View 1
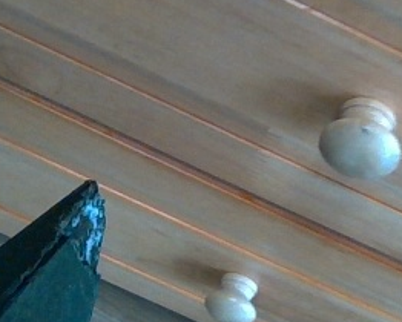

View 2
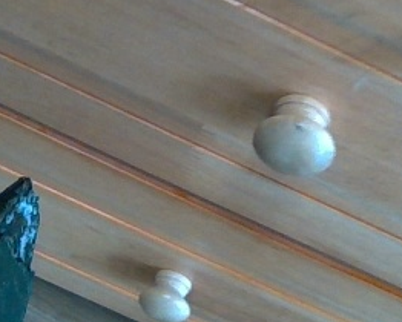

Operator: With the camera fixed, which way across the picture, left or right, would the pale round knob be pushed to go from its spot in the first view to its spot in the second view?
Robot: Left
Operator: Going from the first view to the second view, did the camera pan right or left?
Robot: Right
